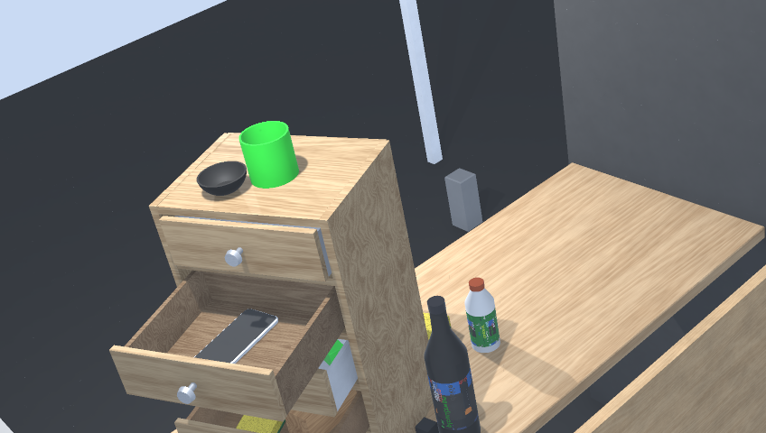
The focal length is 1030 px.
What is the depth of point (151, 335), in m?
1.621
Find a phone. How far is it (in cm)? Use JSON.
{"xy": [238, 336], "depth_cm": 165.0}
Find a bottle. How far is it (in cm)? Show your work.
Pixel: (449, 374)
Edges: (427, 369), (468, 362)
Span in the image = √((468 − 427)² + (369 − 362)²) = 42 px
Physical span ≈ 7.3 cm
Distance from the camera = focal length × physical span / span in the image = 1030 × 7.3 / 42 = 179.0 cm
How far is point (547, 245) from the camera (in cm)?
232.3
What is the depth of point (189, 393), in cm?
148.3
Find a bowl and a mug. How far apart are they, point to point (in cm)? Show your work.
Bowl: pixel (222, 178), depth ≈ 166.1 cm
Mug: pixel (269, 157), depth ≈ 159.3 cm
Gap across the image ≈ 8.9 cm
Depth gap = 166.1 − 159.3 = 6.8 cm
Distance = √(gap across the image² + depth gap²) = √(8.9² + 6.8²) = 11.2 cm
